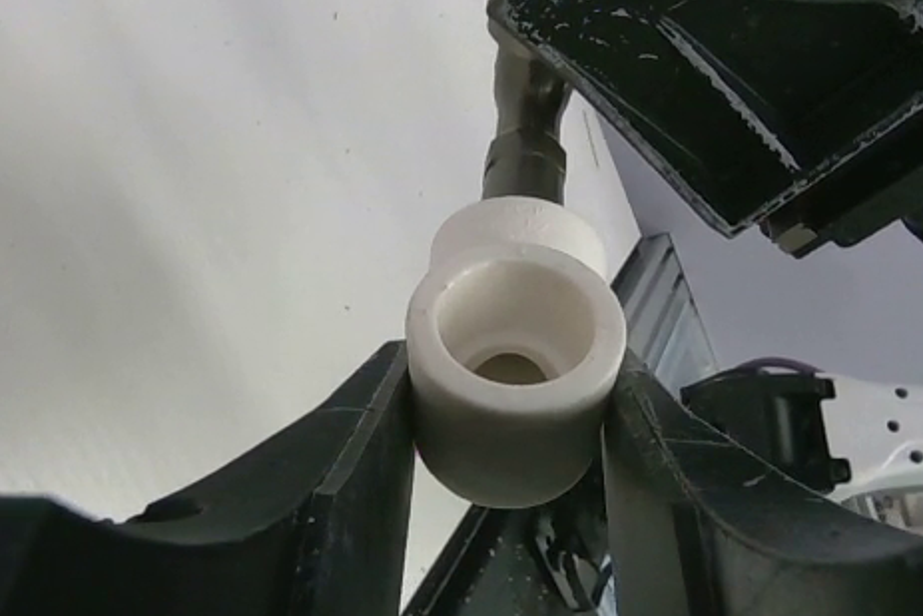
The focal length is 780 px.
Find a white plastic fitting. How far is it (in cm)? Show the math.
Location: (515, 315)
Edges: (516, 198), (516, 507)
Size in the image = 507 - 198 = 309 px
Physical size ~ 5.9 cm
Distance from the camera = focal length * physical size / size in the image = 780 * 5.9 / 309 = 14.9 cm
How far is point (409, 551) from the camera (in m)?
0.357
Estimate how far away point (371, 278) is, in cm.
37.7
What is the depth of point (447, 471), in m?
0.133
